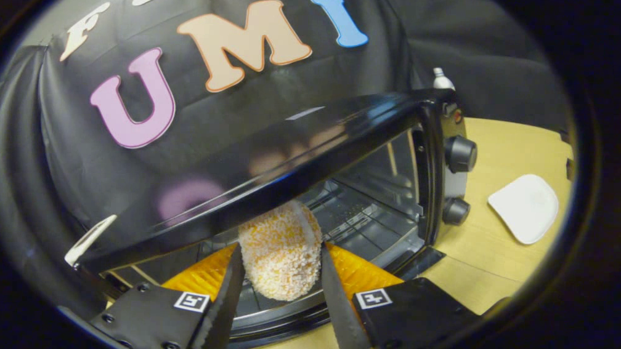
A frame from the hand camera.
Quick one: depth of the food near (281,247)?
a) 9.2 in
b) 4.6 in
b

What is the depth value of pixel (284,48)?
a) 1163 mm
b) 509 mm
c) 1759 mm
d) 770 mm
b

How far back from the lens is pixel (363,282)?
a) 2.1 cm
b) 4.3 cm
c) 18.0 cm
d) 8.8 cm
d

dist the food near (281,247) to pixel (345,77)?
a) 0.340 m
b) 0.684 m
b

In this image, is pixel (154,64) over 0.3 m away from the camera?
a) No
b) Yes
b

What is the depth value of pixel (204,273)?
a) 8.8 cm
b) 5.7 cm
a

